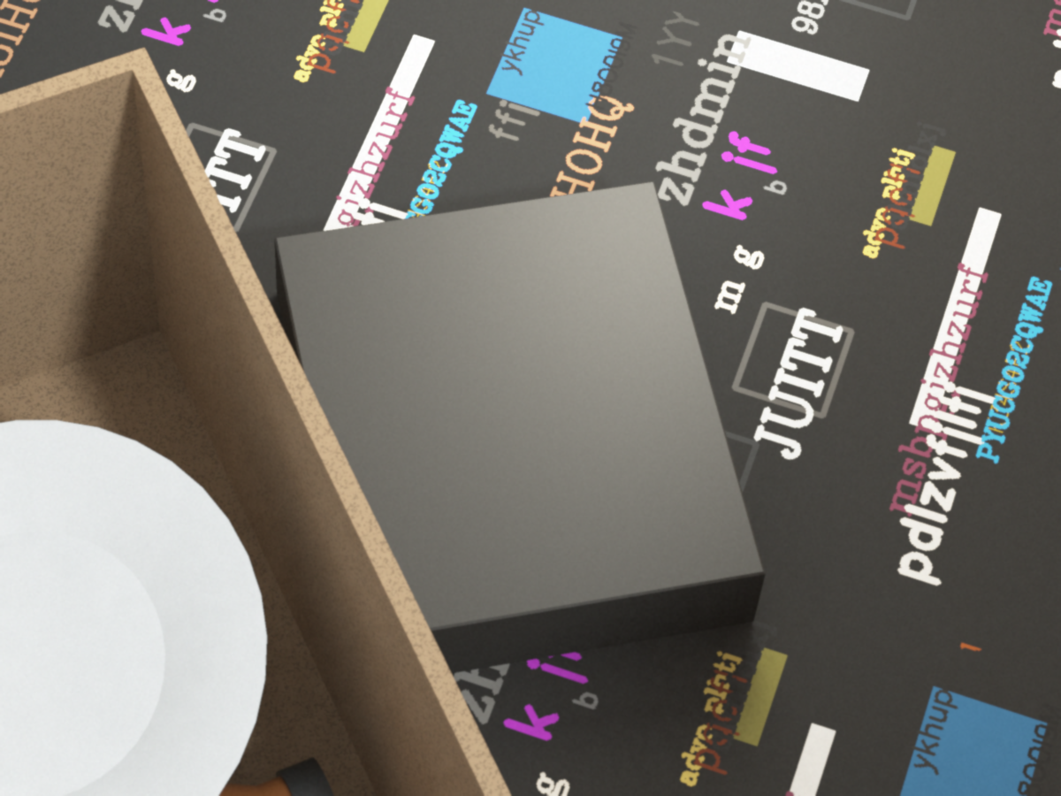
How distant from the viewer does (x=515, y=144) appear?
1235 millimetres

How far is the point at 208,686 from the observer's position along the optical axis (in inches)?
39.37

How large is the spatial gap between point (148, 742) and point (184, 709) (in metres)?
0.016

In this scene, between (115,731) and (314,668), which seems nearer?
(115,731)

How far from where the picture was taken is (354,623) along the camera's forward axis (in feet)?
3.299

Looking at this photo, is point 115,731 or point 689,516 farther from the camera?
point 689,516

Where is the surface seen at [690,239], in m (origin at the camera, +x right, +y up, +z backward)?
(0.064, 0.063, -1.216)

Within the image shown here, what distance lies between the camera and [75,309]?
3.740ft

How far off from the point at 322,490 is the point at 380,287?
7.35 inches

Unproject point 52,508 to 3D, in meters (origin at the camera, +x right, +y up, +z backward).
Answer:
(-0.161, -0.037, -1.025)

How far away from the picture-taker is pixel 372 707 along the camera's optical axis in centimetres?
102.9

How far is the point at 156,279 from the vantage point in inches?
44.93

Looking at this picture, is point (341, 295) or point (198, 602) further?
point (341, 295)

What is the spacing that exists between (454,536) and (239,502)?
9.4 centimetres

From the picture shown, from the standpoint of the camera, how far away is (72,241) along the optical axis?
110.3 cm

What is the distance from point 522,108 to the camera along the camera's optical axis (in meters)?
1.245

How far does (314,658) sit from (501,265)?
168 millimetres

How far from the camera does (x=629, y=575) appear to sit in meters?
1.092

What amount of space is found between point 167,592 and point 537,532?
0.150 metres

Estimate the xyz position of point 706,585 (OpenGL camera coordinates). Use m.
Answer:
(0.063, -0.067, -1.093)

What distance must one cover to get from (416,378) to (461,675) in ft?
0.364
